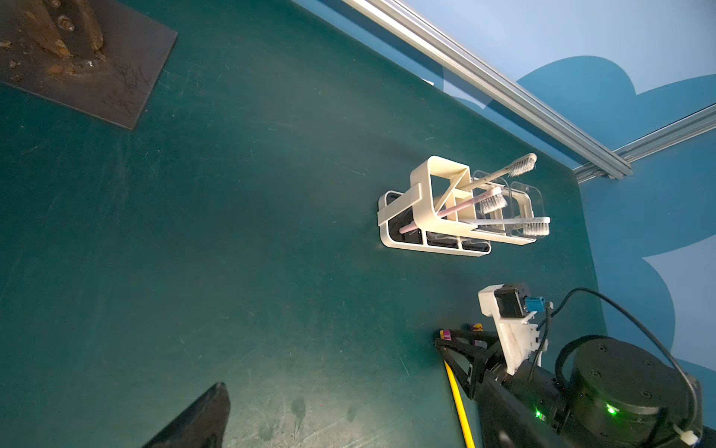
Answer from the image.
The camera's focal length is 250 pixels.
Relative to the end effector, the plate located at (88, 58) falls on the left.
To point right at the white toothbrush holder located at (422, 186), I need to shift 3.3 in right and 0.4 in up.
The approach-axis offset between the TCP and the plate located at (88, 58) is 9.9 in.
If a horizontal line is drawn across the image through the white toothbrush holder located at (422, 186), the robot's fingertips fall below it.
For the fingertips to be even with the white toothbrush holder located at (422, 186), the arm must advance 9.0 in.
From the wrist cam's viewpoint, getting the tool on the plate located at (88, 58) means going up.
